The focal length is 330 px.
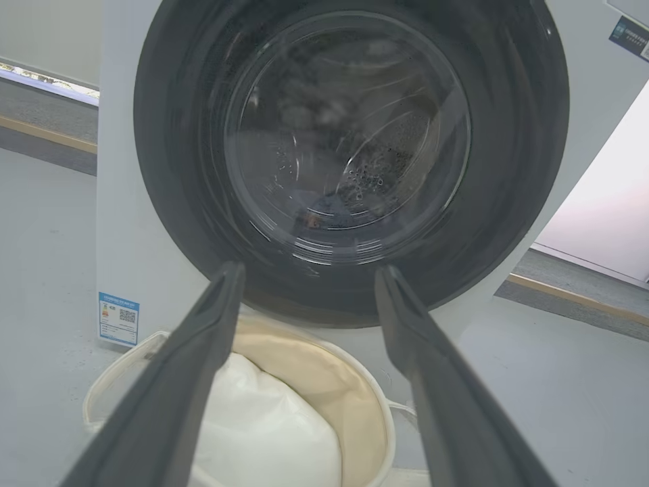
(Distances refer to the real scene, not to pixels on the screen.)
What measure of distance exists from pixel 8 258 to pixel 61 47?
991 millimetres

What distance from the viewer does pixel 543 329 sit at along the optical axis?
123.4 centimetres

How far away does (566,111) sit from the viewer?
0.352m

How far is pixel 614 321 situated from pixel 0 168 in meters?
2.487

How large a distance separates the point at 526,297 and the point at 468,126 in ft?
4.063

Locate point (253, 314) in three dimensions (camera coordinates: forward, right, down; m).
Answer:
(0.539, -0.116, 0.115)

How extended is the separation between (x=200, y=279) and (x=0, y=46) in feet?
5.129

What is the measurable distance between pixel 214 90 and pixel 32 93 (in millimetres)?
1342

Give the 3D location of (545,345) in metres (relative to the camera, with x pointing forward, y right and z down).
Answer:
(1.148, 0.756, 0.353)

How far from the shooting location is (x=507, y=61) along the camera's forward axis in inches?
13.42

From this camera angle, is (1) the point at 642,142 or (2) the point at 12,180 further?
(1) the point at 642,142

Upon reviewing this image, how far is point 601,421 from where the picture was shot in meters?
0.917

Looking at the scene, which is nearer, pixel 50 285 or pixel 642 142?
pixel 50 285

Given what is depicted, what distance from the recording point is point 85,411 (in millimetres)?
380

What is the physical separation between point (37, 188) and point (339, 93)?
109.7 centimetres

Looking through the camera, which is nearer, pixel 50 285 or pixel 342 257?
pixel 342 257

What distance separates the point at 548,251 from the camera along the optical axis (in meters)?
1.591

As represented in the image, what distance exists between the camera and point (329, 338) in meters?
0.582

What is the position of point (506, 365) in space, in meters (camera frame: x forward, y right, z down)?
(0.988, 0.533, 0.360)

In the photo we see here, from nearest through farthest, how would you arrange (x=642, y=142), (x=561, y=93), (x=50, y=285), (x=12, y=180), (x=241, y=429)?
(x=561, y=93) → (x=241, y=429) → (x=50, y=285) → (x=12, y=180) → (x=642, y=142)

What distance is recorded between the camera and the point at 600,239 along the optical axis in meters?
1.596

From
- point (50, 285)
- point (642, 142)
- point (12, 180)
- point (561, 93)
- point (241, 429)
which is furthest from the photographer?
point (642, 142)

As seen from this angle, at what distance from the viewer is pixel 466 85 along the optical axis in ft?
1.232
